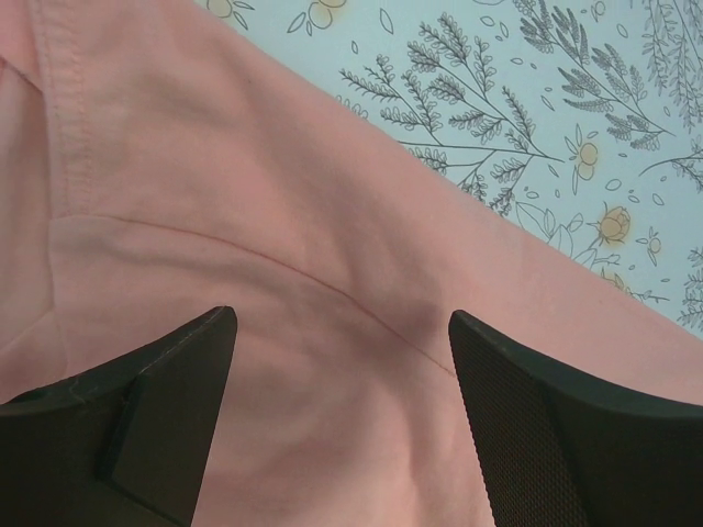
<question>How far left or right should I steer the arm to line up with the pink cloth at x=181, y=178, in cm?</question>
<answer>5.4 centimetres to the left</answer>
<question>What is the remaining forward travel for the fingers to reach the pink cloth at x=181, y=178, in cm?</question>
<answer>About 3.5 centimetres</answer>
